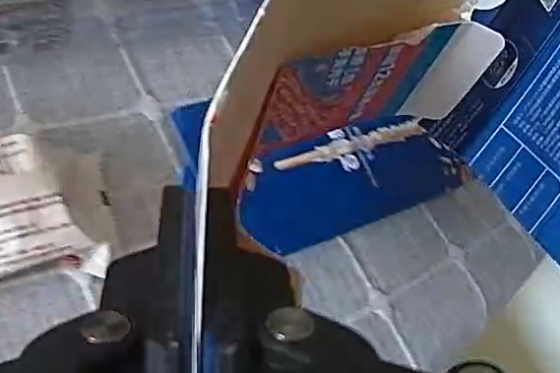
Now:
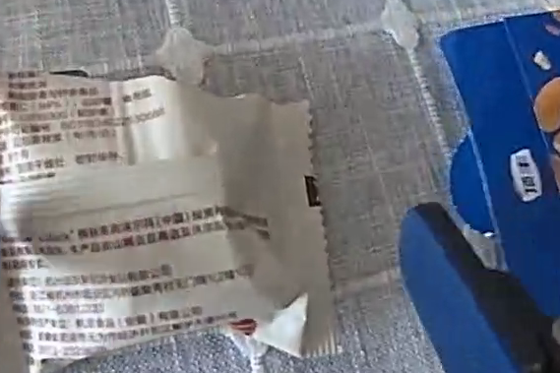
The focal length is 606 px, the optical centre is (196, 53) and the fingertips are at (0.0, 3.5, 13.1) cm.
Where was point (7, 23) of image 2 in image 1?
out of view
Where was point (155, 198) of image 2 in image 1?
[26, 191]
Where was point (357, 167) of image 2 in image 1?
[130, 187]
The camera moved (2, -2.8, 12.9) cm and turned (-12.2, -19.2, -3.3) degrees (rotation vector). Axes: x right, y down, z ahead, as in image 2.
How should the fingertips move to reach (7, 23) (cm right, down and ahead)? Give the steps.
Match in image 1: out of view, so can't triangulate
Depth ≈ 16.5 cm
Right of the camera ≈ -5.3 cm
Down from the camera ≈ -0.9 cm
Offset = (right, down, depth) − fingertips = (-5.3, -0.9, 16.5) − (0.0, 3.5, 13.1) = (-5.3, -4.4, 3.4) cm
Would the fingertips close on that exact spot? no
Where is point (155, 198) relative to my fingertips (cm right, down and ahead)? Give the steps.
Match in image 1: (26, 191)
Lens distortion: small
With the camera's turn undone = (26, 191) rotated by (12.2, 19.2, 3.3) degrees = (232, 52)
Disparity in y = 52 − 198 = -146 px
Pixels from centre = 52 − 53 = -1 px
Depth = (focal length × move down − pixels from centre × move ahead) / disparity = (606 × (-2.8) − (-1) × 12.9) / (-146) = (-1696.8 − (-12.9)) / (-146) = -1683.9 / (-146) = 11.5 cm
Right of the camera = (x − centre x) × depth / focal length = (155 − 196) × 11.5 / 606 = -0.8 cm
Down from the camera = (y − centre y) × depth / focal length = (198 − 53) × 11.5 / 606 = 2.8 cm
Offset = (right, down, depth) − fingertips = (-0.8, 2.8, 11.5) − (0.0, 3.5, 13.1) = (-0.8, -0.7, -1.6) cm
Would the fingertips close on that exact spot? maybe
